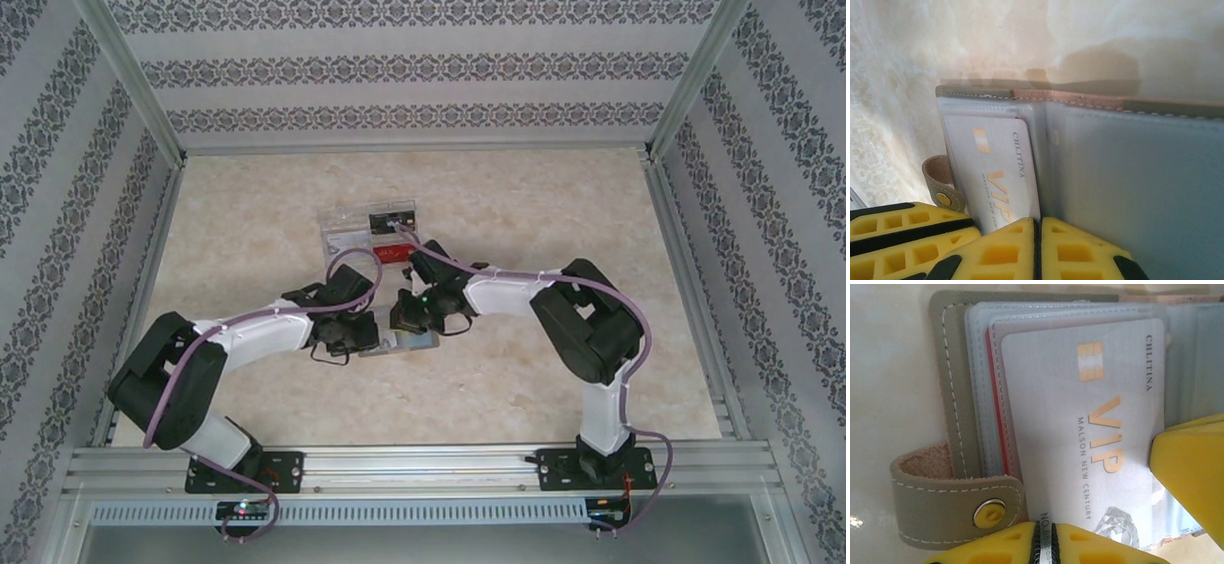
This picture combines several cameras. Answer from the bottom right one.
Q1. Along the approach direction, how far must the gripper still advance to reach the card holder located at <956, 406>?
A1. 0.7 cm

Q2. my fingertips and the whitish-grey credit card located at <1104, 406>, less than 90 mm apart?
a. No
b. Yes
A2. b.

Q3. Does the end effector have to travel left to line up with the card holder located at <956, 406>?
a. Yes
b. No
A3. a.

